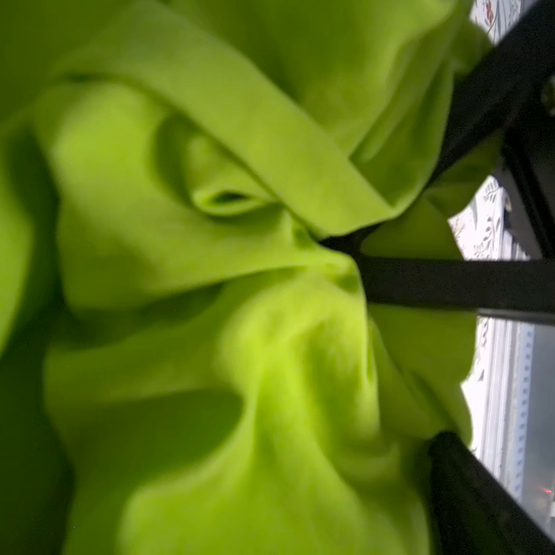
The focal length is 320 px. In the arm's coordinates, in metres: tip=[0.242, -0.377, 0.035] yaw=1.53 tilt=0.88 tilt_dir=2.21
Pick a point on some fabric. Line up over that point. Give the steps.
Fabric: pixel (90, 133)
Where the gripper would land: (324, 449)
Gap right in the image ≈ -0.059 m
Gap up in the image ≈ 0.069 m
Image right, in the arm's axes = (cos(yaw), sin(yaw)) = (cos(1.53), sin(1.53)) = (0.041, 0.999)
Image up, in the arm's axes = (-sin(yaw), cos(yaw)) = (-0.999, 0.041)
Move = gap right × image right + gap up × image up = -0.059 × (0.041, 0.999) + 0.069 × (-0.999, 0.041) = (-0.071, -0.056) m
Goal = tip + move = (0.242, -0.377) + (-0.071, -0.056) = (0.171, -0.433) m
Distance to move = √((-0.071)² + (-0.056)²) = 0.090 m
Already lined up (within 0.02 m)? 0.090 ≥ 0.02, so no
